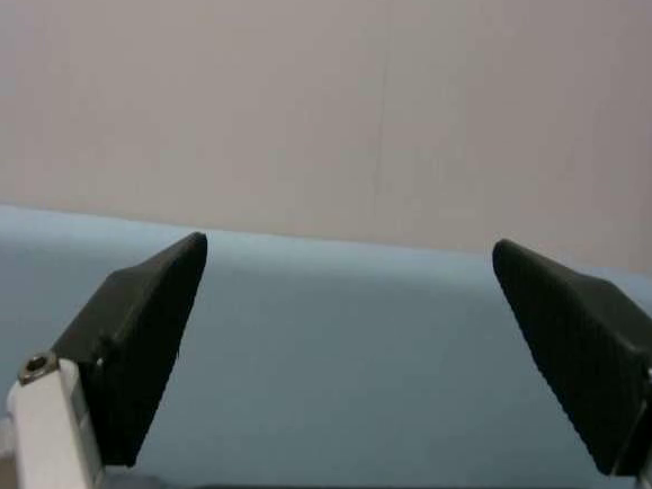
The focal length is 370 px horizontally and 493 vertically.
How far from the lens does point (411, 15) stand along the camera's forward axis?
68.2 cm

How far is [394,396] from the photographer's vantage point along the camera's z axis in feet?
2.30

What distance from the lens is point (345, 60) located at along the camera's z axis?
0.70 meters

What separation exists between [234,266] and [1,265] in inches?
17.59

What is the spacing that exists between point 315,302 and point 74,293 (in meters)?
0.46

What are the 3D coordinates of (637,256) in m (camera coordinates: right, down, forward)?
(0.621, 0.018, 0.731)

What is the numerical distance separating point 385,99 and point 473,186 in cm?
21.8

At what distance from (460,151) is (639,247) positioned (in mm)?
389

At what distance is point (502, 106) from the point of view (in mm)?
703

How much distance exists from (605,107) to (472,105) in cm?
24.5

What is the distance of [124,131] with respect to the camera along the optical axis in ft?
2.35

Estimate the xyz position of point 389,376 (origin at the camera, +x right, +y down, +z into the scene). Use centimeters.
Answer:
(12.0, 19.0, 69.6)

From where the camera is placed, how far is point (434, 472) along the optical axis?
0.73 metres

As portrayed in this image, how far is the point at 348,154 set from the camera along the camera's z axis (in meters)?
0.73

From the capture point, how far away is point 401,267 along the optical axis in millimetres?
679

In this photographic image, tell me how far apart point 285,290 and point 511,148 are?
0.48m

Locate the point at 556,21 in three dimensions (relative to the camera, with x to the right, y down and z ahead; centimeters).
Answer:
(42.6, -30.8, 67.9)

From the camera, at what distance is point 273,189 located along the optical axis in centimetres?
74.0
